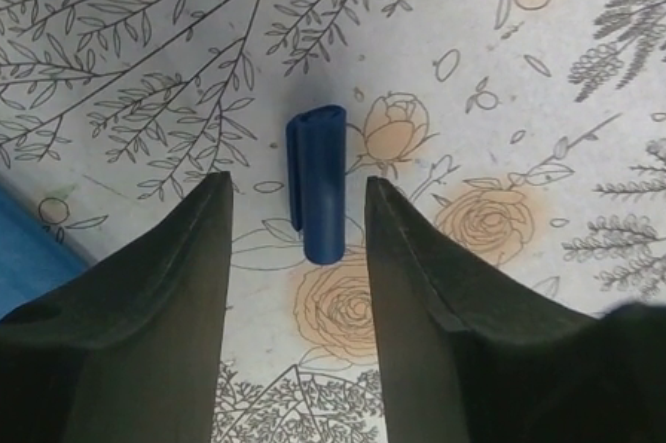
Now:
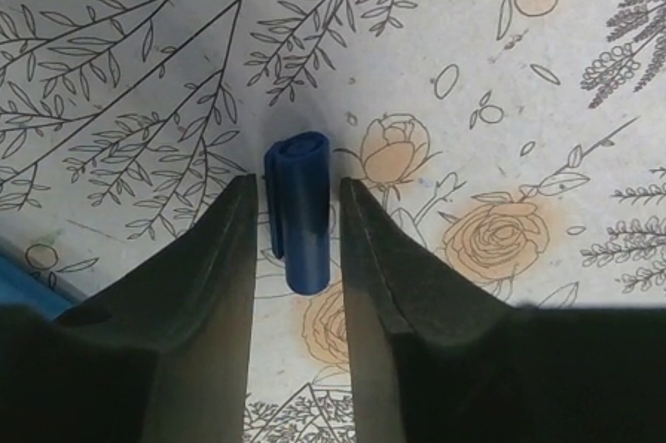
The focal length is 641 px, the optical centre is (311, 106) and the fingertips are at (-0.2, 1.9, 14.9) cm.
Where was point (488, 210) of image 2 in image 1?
[478, 195]
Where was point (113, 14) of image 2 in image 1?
out of view
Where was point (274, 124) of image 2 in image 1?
[287, 94]
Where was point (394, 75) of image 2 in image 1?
[400, 55]
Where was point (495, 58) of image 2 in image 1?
[493, 47]
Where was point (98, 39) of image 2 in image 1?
out of view
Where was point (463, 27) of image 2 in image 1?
[465, 15]
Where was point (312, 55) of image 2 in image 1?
[328, 30]
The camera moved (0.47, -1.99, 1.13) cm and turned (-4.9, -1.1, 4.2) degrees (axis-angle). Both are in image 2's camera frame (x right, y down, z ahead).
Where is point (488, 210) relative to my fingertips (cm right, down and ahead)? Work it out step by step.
Match in image 1: (478, 195)
Lens distortion: small
Corrected for the turn = (478, 195) rotated by (4.9, 1.1, -4.2) degrees = (494, 127)
Disparity in y = 127 - 210 = -83 px
Pixels from centre = 127 - 106 = 21 px
Depth = (focal length · move down - pixels from centre · move ahead) / disparity = (641 · (-1.99) - 21 · 1.13) / (-83) = (-1275.59 - 23.73) / (-83) = -1299.32 / (-83) = 15.7 cm
Right of the camera = (x - centre x) · depth / focal length = (488 - 311) · 15.7 / 641 = 4.3 cm
Down from the camera = (y - centre y) · depth / focal length = (210 - 106) · 15.7 / 641 = 2.5 cm
Offset = (right, down, depth) - fingertips = (4.3, 2.5, 15.7) - (-0.2, 1.9, 14.9) = (4.5, 0.6, 0.8) cm
Between the fingers? maybe
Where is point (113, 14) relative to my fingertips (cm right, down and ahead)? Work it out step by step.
Match in image 1: out of view, so can't triangulate
Depth by eye ≈ 13.0 cm
Right of the camera = (x - centre x) · depth / focal length = (113 - 311) · 13.0 / 641 = -4.0 cm
Down from the camera = (y - centre y) · depth / focal length = (14 - 106) · 13.0 / 641 = -1.9 cm
Offset = (right, down, depth) - fingertips = (-4.0, -1.9, 13.0) - (-0.2, 1.9, 14.9) = (-3.8, -3.8, -1.9) cm
Between the fingers? no
